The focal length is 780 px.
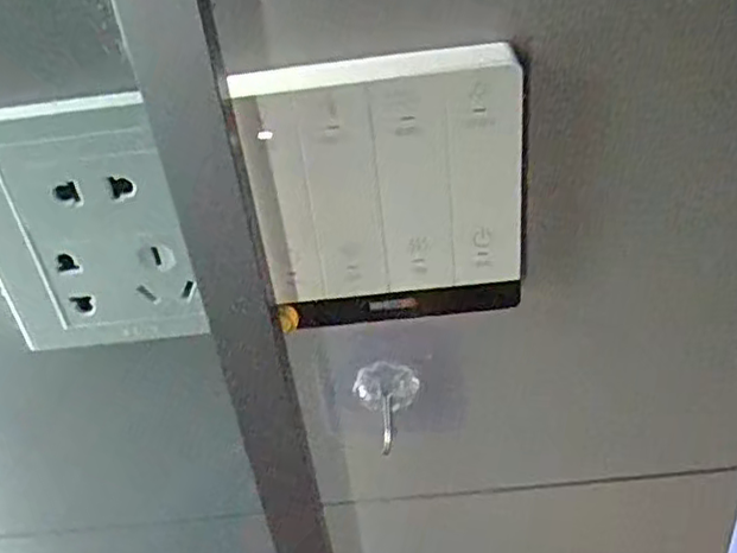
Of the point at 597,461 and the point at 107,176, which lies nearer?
the point at 107,176

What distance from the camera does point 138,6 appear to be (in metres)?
0.18

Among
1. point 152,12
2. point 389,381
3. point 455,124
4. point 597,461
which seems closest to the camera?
point 152,12

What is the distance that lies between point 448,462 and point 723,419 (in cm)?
11.3

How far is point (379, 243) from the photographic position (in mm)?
246

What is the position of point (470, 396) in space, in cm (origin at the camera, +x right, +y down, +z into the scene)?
(4.0, 4.8, 31.1)

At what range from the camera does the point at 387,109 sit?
0.716ft

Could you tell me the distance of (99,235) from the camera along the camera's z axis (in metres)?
0.25

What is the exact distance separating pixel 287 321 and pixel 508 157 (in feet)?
0.30

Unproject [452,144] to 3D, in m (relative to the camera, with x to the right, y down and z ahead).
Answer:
(0.024, -0.038, 0.226)

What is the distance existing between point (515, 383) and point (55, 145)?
7.39 inches

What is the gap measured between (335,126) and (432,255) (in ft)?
0.18

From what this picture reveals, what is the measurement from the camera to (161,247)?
0.822 ft

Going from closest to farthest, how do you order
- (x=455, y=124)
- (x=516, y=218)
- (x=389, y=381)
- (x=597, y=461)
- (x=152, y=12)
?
(x=152, y=12) → (x=455, y=124) → (x=516, y=218) → (x=389, y=381) → (x=597, y=461)

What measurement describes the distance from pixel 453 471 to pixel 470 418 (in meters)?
0.03

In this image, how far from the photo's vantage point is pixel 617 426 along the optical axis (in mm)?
322

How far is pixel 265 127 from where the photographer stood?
0.729 ft

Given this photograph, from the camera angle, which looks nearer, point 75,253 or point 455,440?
point 75,253

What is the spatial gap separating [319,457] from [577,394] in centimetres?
10.9

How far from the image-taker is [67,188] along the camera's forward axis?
238 mm

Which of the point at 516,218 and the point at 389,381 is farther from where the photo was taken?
the point at 389,381

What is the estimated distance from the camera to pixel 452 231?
0.804 feet

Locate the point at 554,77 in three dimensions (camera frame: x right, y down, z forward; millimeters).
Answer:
(49, -52, 208)
